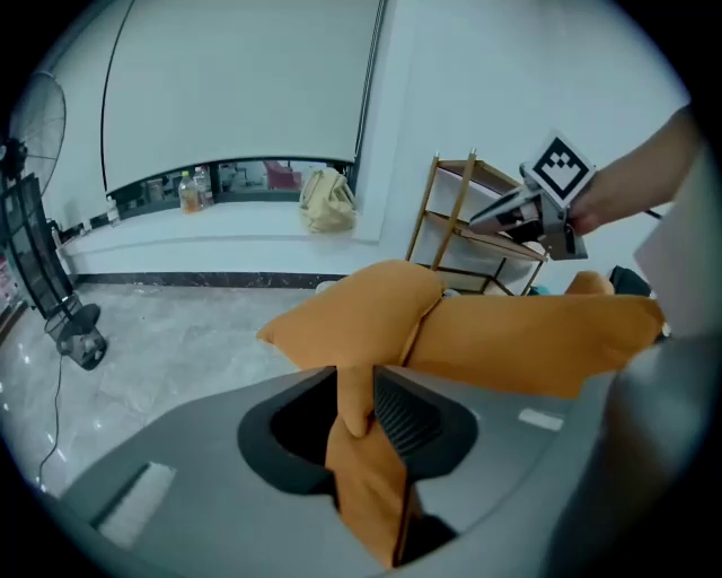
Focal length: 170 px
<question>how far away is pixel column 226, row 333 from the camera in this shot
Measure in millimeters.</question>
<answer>around 554 mm</answer>
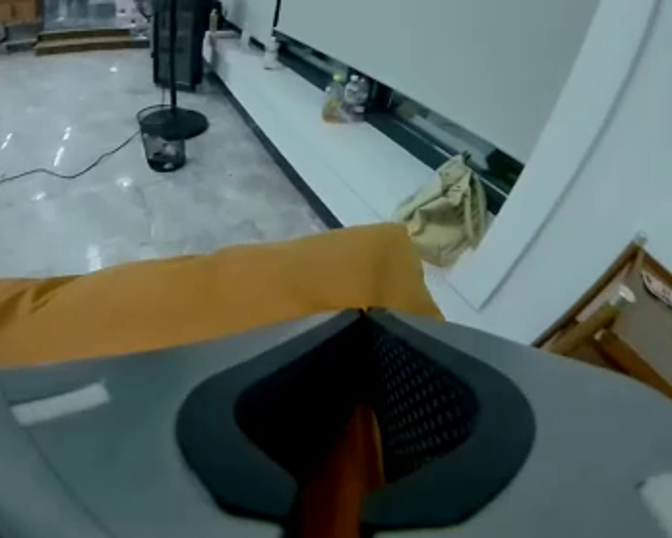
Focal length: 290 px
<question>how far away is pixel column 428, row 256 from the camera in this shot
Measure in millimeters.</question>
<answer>around 717 mm</answer>
